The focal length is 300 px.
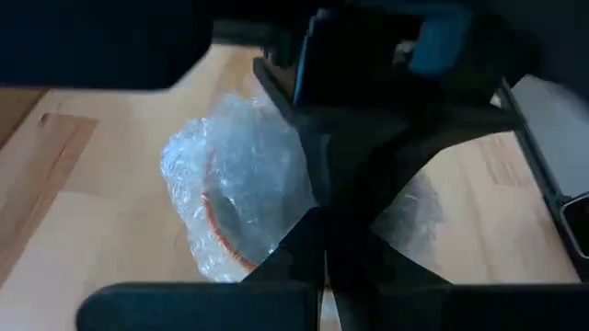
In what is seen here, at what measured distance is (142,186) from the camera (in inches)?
8.75

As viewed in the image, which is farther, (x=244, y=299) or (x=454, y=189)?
(x=454, y=189)

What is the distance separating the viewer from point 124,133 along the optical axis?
9.67 inches

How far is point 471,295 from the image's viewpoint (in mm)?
35

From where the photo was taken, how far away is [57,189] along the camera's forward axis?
214 millimetres

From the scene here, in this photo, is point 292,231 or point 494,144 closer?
point 292,231

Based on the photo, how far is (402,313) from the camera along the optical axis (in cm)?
4.7

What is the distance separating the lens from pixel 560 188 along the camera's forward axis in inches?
9.68

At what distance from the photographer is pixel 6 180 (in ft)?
0.700

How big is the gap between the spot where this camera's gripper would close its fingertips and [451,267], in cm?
15.4

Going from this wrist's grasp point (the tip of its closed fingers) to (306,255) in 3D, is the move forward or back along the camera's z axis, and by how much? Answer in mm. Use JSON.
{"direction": "back", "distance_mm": 40}

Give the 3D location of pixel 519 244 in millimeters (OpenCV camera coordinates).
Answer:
(171, 58, 226)

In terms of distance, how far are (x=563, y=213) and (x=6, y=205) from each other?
40.3cm

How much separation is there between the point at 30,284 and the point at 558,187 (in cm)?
39.1

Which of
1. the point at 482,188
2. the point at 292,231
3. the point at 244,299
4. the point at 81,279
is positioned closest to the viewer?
the point at 244,299

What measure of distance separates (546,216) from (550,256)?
0.035 m

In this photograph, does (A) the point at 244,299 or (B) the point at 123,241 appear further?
(B) the point at 123,241

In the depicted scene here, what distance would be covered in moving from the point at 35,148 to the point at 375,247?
0.900ft

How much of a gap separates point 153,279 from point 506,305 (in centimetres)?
20.1

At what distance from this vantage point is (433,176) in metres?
0.253

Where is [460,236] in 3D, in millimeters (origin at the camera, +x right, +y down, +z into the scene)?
(125, 52, 226)

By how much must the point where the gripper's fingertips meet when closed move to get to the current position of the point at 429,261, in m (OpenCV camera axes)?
(0.085, 0.048, 0.104)

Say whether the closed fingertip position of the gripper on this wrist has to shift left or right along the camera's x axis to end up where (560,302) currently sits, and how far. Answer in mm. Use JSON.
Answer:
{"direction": "right", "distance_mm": 21}

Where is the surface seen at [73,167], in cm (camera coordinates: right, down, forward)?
(-17.0, -0.1, 22.4)

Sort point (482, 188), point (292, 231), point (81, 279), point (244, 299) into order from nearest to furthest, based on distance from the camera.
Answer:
point (244, 299), point (292, 231), point (81, 279), point (482, 188)

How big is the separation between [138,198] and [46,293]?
0.075 m

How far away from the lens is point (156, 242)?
0.202 meters
